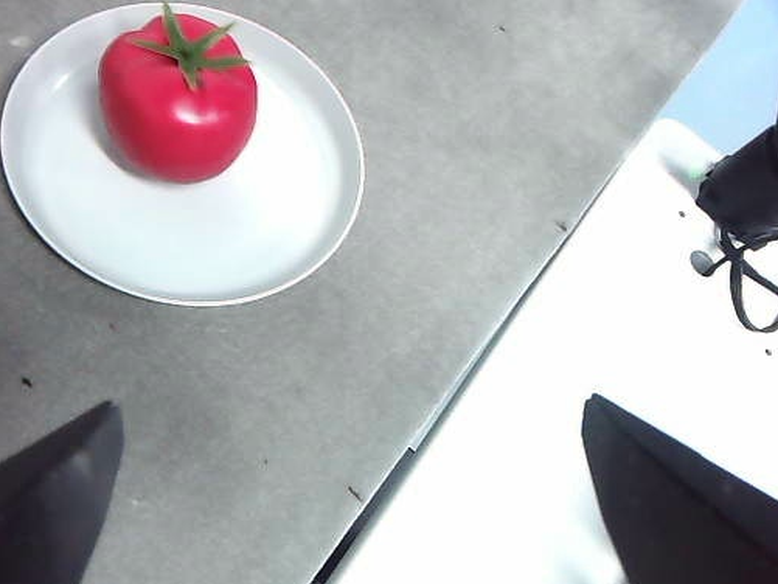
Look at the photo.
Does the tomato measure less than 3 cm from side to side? no
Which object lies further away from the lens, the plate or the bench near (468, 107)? the bench
